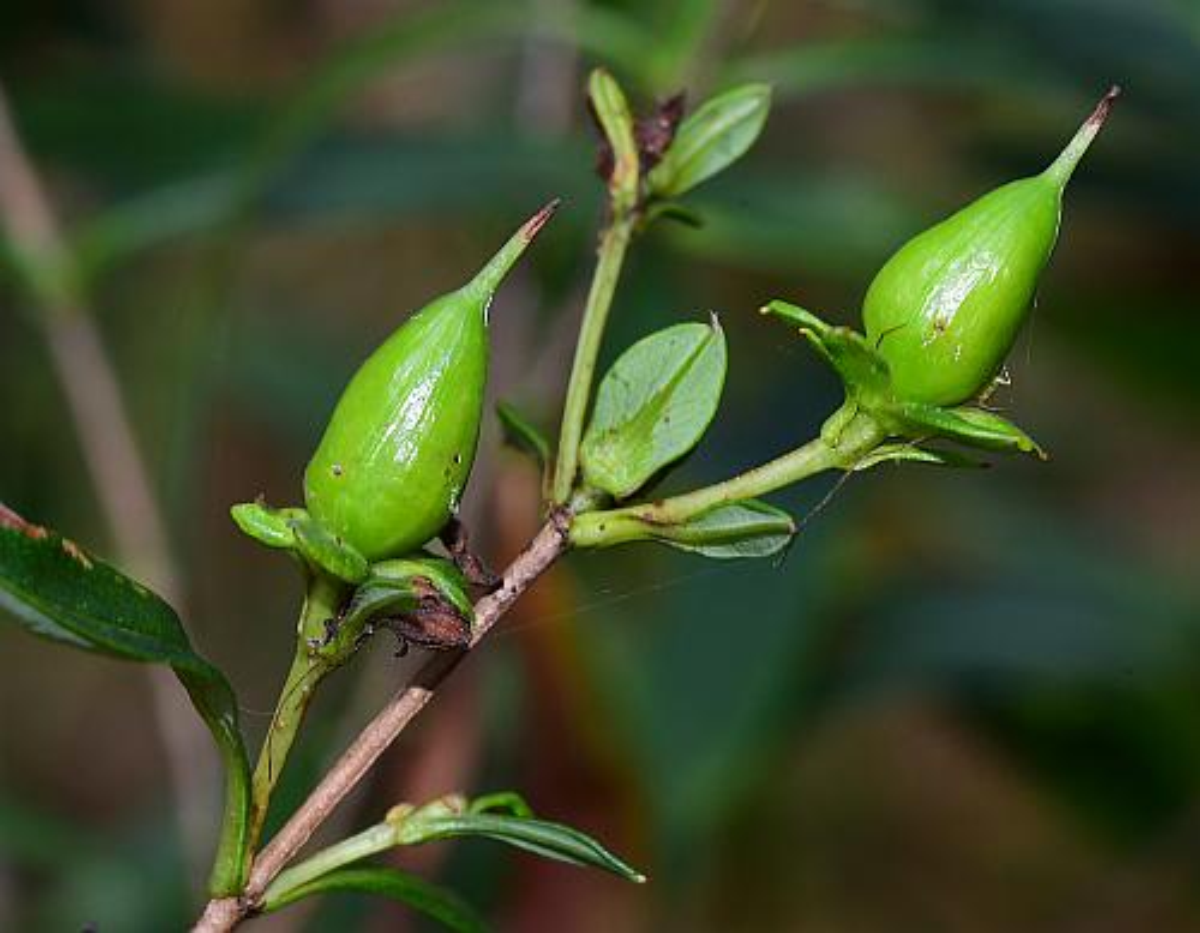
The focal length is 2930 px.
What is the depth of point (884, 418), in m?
0.151
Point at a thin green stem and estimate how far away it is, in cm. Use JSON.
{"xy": [733, 488], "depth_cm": 15.1}
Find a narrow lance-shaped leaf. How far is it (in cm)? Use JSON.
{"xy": [519, 838], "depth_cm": 15.3}
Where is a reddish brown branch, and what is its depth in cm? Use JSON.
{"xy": [382, 735], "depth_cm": 14.9}
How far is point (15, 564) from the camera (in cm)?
14.8
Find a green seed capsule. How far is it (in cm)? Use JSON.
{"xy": [411, 420], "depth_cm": 14.6}
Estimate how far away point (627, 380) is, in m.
0.154
